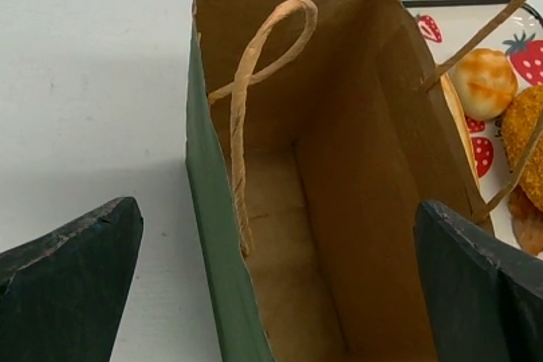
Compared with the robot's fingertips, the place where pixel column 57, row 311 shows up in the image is lower.
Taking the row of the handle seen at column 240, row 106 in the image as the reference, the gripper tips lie below it.
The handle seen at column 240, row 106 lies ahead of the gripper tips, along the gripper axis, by 1.1 in.
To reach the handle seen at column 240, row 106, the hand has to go left.
